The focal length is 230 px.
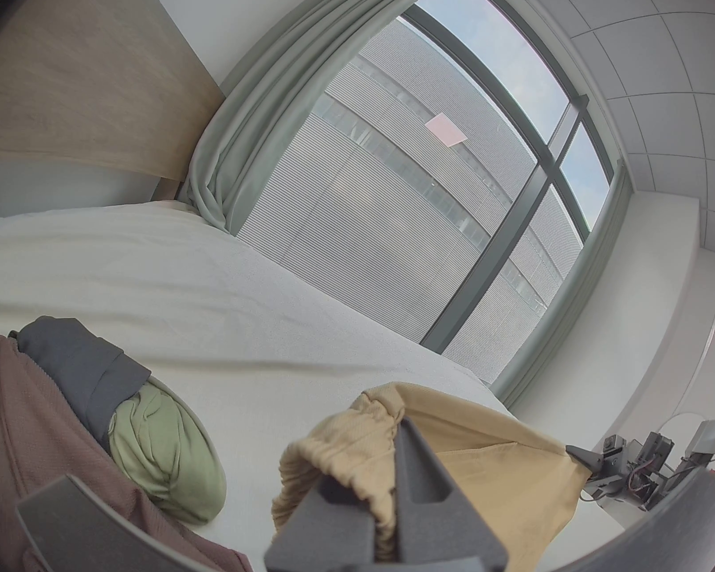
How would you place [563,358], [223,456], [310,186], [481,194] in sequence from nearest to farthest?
[223,456] → [310,186] → [481,194] → [563,358]

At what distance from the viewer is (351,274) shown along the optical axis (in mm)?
1215

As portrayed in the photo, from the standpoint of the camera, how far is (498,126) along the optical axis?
1125 millimetres

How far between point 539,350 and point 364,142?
1.873 meters

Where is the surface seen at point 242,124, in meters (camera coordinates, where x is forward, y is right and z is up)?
(0.740, -0.455, 0.621)

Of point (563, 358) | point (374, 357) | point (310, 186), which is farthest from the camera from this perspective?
point (563, 358)

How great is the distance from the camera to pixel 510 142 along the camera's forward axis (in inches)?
46.42

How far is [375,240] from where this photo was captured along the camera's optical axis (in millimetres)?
1194

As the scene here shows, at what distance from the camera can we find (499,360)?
1524mm

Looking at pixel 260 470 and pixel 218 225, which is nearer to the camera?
pixel 260 470

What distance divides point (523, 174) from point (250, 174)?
5.485 feet

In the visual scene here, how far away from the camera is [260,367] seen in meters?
0.363

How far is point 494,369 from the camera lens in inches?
60.52

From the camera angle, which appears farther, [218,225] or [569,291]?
[569,291]

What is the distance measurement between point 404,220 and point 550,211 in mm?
1167

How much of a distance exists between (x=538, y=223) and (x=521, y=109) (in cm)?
80.5

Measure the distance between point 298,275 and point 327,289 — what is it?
169 millimetres

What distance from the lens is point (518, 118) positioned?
3.630 feet

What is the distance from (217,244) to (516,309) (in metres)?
1.813

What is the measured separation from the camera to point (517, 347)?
1.538m

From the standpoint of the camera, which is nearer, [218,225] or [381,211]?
[218,225]

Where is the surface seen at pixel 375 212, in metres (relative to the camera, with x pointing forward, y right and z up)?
(1.149, 0.090, 0.376)

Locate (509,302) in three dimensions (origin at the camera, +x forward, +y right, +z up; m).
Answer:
(1.403, 1.063, -0.108)
